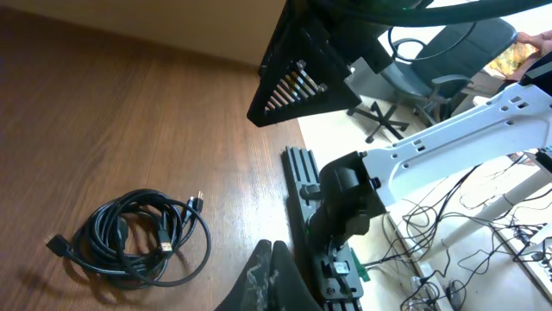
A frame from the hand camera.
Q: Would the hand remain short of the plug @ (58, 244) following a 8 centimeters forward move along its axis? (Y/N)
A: Y
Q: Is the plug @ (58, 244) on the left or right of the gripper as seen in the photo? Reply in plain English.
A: Left, that's it.
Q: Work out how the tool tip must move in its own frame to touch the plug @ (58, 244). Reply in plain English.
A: Move 23.8 centimeters to the left, 14.8 centimeters down and 15.7 centimeters forward.
